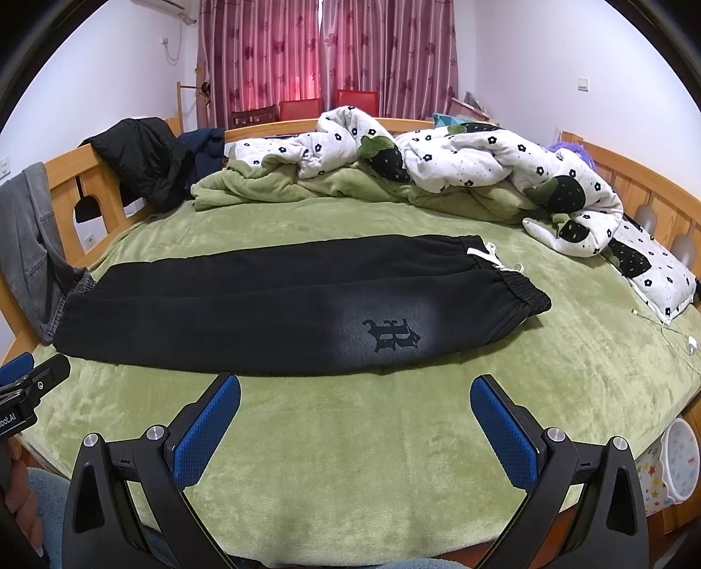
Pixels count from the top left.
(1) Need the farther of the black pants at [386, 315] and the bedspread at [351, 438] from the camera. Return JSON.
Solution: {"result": "black pants"}
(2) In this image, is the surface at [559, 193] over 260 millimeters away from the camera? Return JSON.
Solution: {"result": true}
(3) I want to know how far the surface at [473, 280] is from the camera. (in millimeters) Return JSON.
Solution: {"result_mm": 405}
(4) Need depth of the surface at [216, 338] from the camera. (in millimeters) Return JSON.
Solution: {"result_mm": 324}
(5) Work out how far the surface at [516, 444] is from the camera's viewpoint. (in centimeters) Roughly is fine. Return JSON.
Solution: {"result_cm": 7}
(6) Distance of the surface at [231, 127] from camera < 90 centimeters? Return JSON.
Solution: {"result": false}
